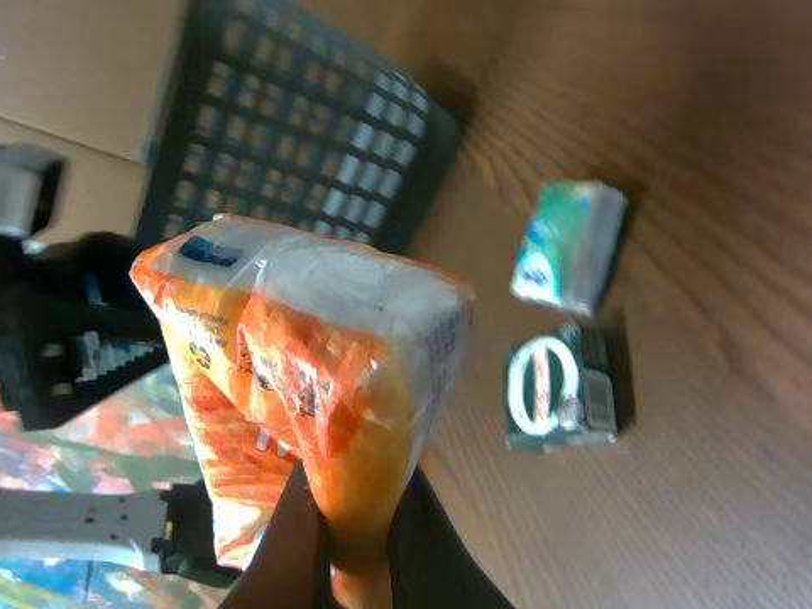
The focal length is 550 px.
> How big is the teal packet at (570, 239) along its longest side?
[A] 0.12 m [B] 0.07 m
B
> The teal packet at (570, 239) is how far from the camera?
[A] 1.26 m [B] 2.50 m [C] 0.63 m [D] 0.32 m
D
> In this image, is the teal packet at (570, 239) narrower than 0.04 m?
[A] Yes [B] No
B
